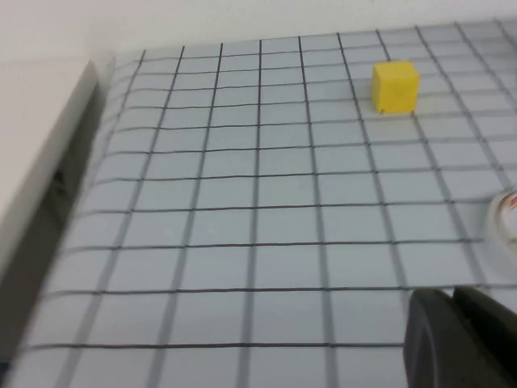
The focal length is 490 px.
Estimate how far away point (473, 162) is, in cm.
40.0
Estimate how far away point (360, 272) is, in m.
0.318
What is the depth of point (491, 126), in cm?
44.0
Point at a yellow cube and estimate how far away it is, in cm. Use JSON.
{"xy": [395, 86], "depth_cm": 44.9}
